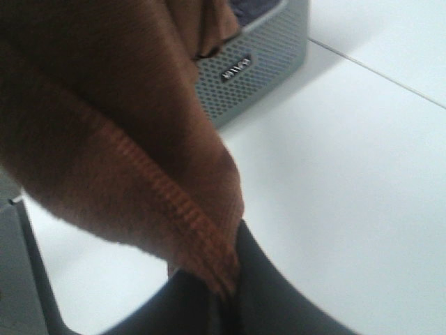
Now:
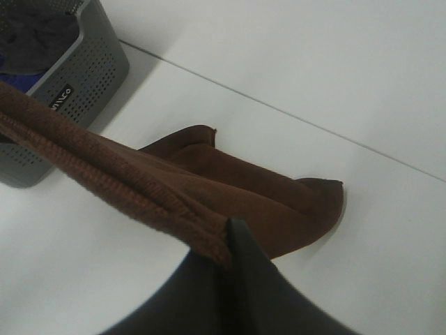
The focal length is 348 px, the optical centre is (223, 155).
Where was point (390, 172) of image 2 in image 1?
out of view
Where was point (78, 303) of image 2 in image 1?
hidden
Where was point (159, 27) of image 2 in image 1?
[348, 27]
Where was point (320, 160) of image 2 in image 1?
out of view
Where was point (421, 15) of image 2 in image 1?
out of view
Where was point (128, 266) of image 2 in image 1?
hidden
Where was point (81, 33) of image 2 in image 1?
[282, 0]
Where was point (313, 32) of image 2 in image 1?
out of view
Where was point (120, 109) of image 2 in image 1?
[285, 101]
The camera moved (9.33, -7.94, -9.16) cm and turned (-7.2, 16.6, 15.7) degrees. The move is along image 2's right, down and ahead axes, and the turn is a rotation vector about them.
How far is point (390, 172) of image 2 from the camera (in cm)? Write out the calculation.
Match in image 1: out of view, so can't triangulate
Depth by eye ≈ 55.6 cm
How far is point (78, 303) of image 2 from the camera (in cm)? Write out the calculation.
Match in image 1: hidden, so can't triangulate
Depth by eye ≈ 52.2 cm
